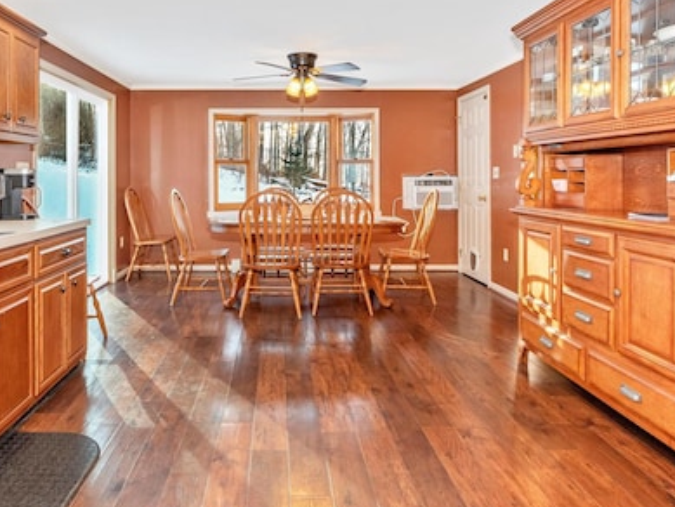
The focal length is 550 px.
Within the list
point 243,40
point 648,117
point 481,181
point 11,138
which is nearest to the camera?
point 648,117

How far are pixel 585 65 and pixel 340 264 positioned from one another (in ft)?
7.38

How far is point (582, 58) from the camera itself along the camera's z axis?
9.38 feet

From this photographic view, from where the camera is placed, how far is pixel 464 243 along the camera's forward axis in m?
6.57

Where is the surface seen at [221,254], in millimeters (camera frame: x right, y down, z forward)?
(-1078, -2, 4935)

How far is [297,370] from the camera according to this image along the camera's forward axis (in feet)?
10.7

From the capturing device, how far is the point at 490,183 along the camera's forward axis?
5822 mm

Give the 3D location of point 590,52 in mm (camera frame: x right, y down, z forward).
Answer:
(1247, -1008, 2792)

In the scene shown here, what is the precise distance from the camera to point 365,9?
11.7ft

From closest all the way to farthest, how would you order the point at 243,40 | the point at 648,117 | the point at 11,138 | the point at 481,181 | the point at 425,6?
1. the point at 648,117
2. the point at 11,138
3. the point at 425,6
4. the point at 243,40
5. the point at 481,181

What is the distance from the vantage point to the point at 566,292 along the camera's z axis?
2.95 m

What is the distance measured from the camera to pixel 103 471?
208 centimetres

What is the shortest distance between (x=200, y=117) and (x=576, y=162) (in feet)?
14.5

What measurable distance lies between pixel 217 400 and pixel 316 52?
3173 millimetres

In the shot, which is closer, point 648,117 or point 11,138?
point 648,117

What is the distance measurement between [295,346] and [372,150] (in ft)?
11.4

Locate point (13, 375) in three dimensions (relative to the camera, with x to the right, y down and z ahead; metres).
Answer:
(-1.36, 0.51, 2.21)

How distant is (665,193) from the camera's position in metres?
2.85

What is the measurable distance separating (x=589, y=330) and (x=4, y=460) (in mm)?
2611

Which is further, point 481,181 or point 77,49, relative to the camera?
point 481,181

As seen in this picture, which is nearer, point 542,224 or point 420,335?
point 542,224

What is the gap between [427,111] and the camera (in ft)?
21.5

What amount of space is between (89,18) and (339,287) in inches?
110
